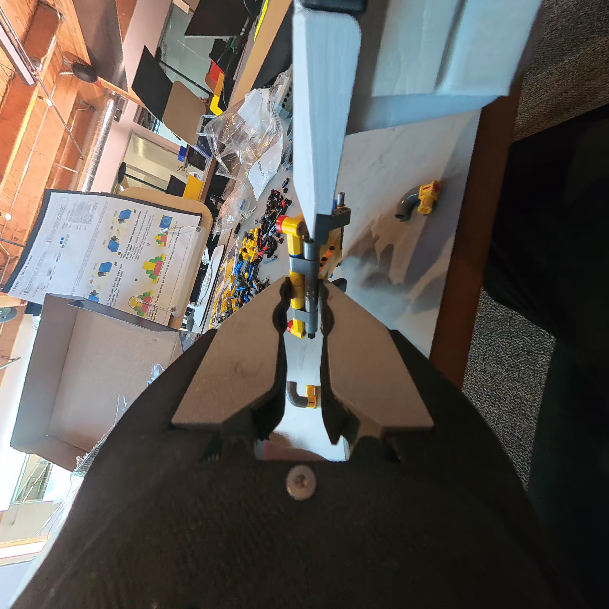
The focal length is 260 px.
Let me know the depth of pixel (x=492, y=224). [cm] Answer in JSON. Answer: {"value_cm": 13.8}
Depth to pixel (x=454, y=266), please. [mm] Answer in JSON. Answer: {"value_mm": 126}
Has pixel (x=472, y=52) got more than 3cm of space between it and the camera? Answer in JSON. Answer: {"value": true}
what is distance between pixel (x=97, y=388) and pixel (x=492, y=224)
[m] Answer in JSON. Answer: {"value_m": 0.696}
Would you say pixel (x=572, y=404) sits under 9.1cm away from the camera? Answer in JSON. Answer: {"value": false}
